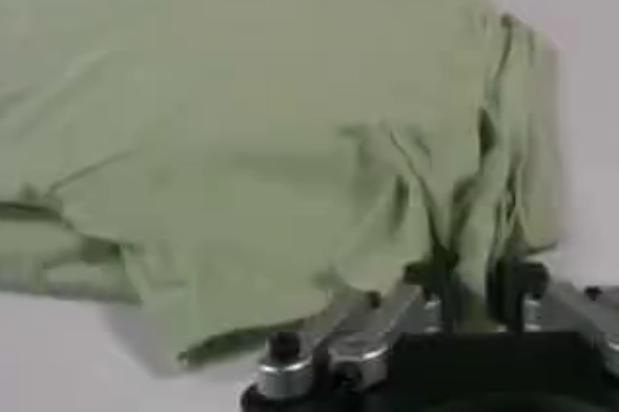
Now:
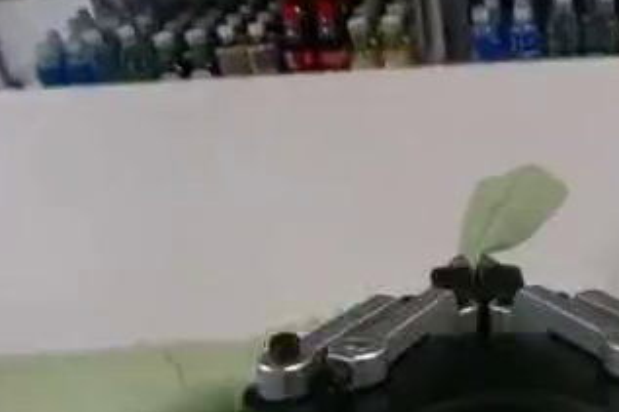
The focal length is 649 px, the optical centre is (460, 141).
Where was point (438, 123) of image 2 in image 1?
[373, 2]
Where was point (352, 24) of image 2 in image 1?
out of view
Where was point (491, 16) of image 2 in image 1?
out of view
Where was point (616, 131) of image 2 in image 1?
[550, 24]
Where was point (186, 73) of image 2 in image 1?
out of view
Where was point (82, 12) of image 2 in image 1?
out of view
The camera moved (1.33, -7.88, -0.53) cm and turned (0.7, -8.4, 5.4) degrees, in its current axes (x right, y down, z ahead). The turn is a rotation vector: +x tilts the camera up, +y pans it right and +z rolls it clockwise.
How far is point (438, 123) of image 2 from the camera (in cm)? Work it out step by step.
Same point in image 1: (373, 2)
Lens distortion: small
Without the rotation = (373, 2) rotated by (-0.7, 8.4, -5.4) degrees = (456, 16)
Parallax in y = 16 - 123 = -107 px
Pixels from centre = 16 - 141 = -125 px
Depth = (focal length * move down - pixels from centre * move ahead) / parallax = (649 * (-7.88) - (-125) * (-0.53)) / (-107) = (-5114.12 - 66.25) / (-107) = -5180.37 / (-107) = 48.4 cm
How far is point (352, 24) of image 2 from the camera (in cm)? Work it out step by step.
Same point in image 1: out of view, so can't triangulate
Depth by eye ≈ 132.6 cm
